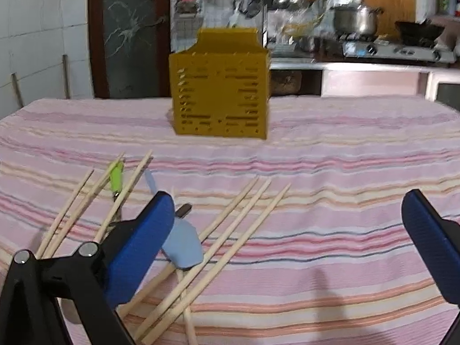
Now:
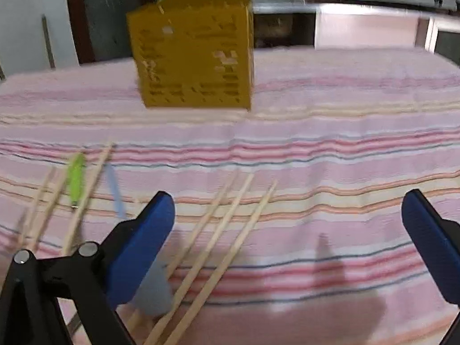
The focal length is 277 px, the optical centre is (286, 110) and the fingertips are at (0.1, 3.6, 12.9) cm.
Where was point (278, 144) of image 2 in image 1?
[290, 161]
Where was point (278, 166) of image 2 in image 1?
[289, 175]
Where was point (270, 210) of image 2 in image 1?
[283, 203]
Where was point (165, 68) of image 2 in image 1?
[197, 101]
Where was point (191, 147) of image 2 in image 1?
[218, 161]
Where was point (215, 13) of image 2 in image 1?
[242, 58]
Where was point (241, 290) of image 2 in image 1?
[258, 253]
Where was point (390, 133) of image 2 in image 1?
[383, 154]
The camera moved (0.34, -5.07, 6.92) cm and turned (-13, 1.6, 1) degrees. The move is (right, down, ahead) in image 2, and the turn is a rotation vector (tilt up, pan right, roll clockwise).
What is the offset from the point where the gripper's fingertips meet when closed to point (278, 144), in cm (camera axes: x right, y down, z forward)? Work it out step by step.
Same point in image 1: (290, 161)
Lens distortion: small
With the camera's turn undone = (290, 161) rotated by (13, -1.6, -1) degrees = (283, 98)
Shift in y = 98 − 144 = -46 px
Pixels from centre = 98 − 110 = -12 px
Depth = (focal length × move down − pixels from centre × move ahead) ÷ shift = (277 × (-5.07) − (-12) × 6.92) ÷ (-46) = (-1404.39 − (-83.04)) ÷ (-46) = -1321.35 ÷ (-46) = 28.7 cm
Right of the camera = (x − centre x) × depth ÷ focal length = (278 − 286) × 28.7 ÷ 277 = -0.8 cm
Down from the camera = (y − centre y) × depth ÷ focal length = (144 − 110) × 28.7 ÷ 277 = 3.5 cm
Offset = (right, down, depth) − fingertips = (-0.8, 3.5, 28.7) − (0.1, 3.6, 12.9) = (-0.9, -0.1, 15.8) cm
Would closing now pinch that exact spot? no
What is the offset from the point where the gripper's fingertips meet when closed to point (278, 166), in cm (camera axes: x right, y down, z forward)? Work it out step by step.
Same point in image 1: (289, 175)
Lens distortion: small
With the camera's turn undone = (289, 175) rotated by (13, -1.6, -1) degrees = (282, 111)
Shift in y = 111 − 166 = -55 px
Pixels from centre = 111 − 110 = 1 px
Depth = (focal length × move down − pixels from centre × move ahead) ÷ shift = (277 × (-5.07) − 1 × 6.92) ÷ (-55) = (-1404.39 − 6.92) ÷ (-55) = -1411.31 ÷ (-55) = 25.7 cm
Right of the camera = (x − centre x) × depth ÷ focal length = (278 − 286) × 25.7 ÷ 277 = -0.7 cm
Down from the camera = (y − centre y) × depth ÷ focal length = (166 − 110) × 25.7 ÷ 277 = 5.2 cm
Offset = (right, down, depth) − fingertips = (-0.7, 5.2, 25.7) − (0.1, 3.6, 12.9) = (-0.8, 1.6, 12.8) cm
Would closing now pinch that exact spot? no
